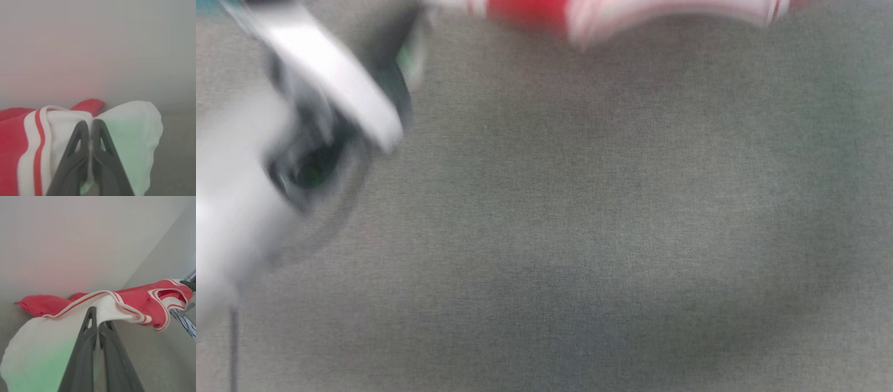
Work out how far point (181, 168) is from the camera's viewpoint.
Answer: 10.0 in from the camera.
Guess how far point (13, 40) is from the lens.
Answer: Somewhere near 12.4 in.
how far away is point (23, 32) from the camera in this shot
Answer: 12.0 in.
